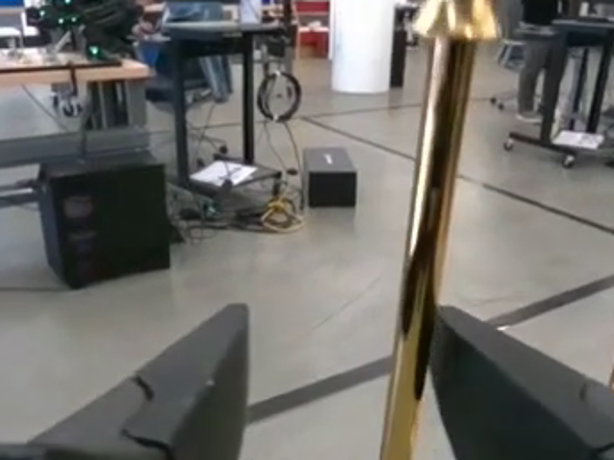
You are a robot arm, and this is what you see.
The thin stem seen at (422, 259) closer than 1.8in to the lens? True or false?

false

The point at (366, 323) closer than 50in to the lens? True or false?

false

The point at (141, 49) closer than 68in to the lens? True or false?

false

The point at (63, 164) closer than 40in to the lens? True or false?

false

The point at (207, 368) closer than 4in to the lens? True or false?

true

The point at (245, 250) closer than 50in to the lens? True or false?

false

